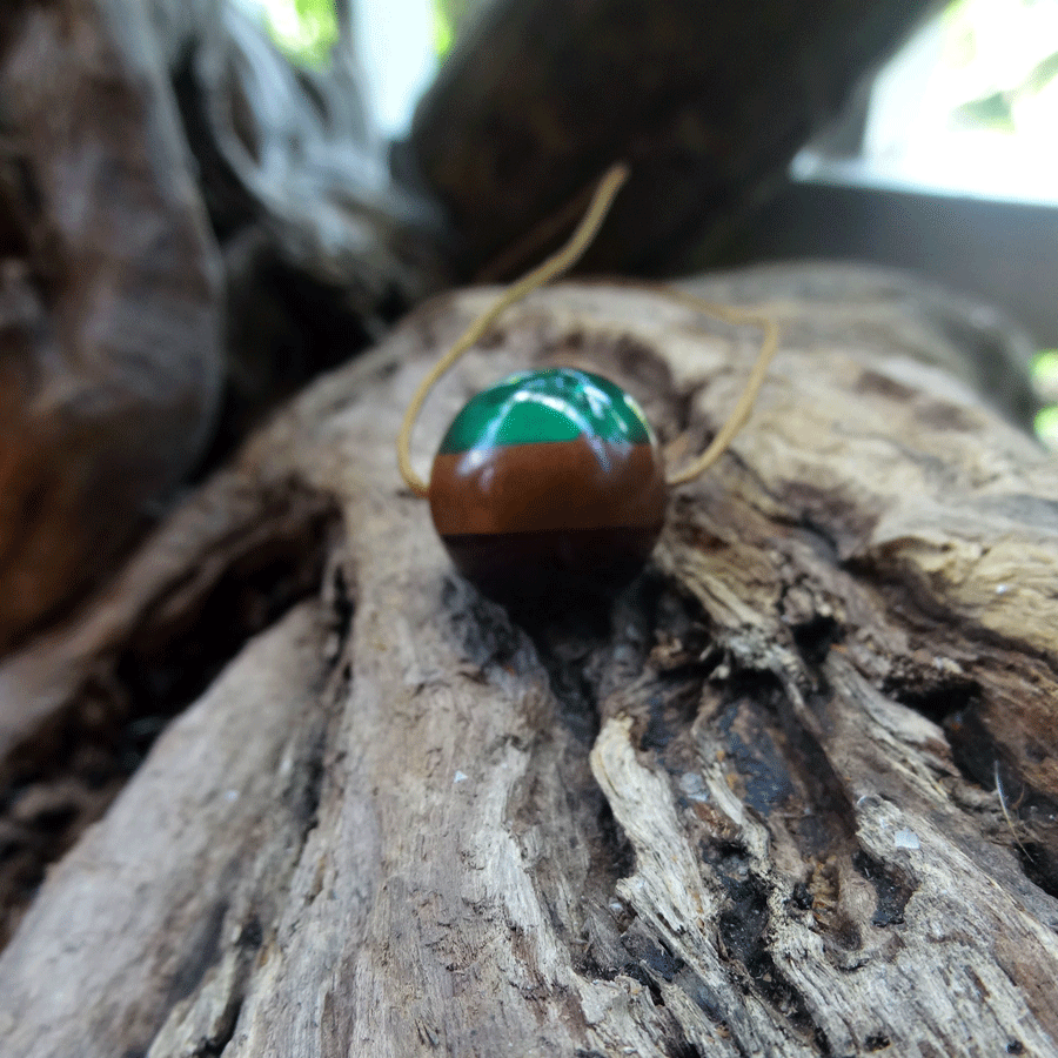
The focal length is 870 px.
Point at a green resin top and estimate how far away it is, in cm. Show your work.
Pixel: (548, 413)
Endpoints: (449, 427), (640, 408)
Size in pixels = √((640 − 449)² + (427 − 408)²) = 192 px
True size ≈ 1.8 cm
Depth = focal length × true size / size in pixels = 870 × 1.8 / 192 = 8.2 cm
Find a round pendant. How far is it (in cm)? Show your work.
Pixel: (549, 486)
Endpoints: (443, 542), (650, 432)
Size in pixels = √((650 − 443)² + (542 − 432)²) = 234 px
True size ≈ 2.1 cm
Depth = focal length × true size / size in pixels = 870 × 2.1 / 234 = 7.8 cm
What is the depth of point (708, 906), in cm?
6.4
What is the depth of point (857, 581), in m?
0.082
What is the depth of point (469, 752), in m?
0.077
